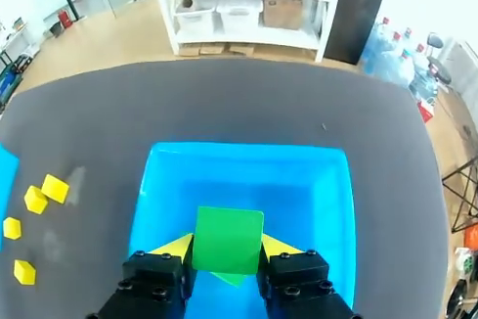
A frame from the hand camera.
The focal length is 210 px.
Q: If I'm looking through this camera, how far away is the green cube? In centimeters, please.
A: about 10.1cm
Q: Could you tell me whether the green cube would fit into a gap 6cm wide?
A: yes
